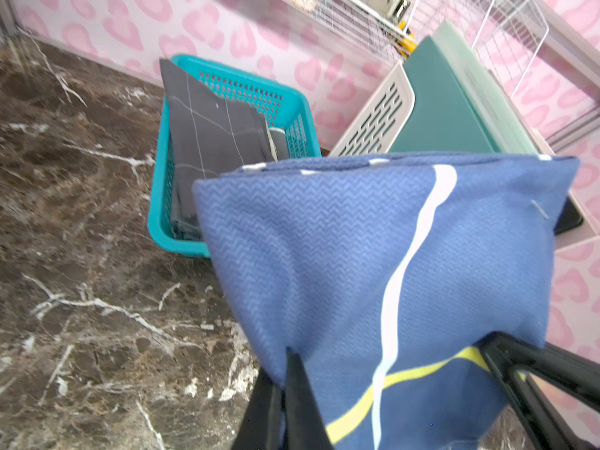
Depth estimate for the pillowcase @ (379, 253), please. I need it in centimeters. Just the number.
8.6

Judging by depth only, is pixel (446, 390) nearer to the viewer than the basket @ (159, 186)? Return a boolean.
true

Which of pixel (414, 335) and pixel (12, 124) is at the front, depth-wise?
pixel (414, 335)

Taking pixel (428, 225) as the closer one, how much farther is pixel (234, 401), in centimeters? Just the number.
23.0

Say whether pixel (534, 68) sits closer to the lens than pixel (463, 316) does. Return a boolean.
false

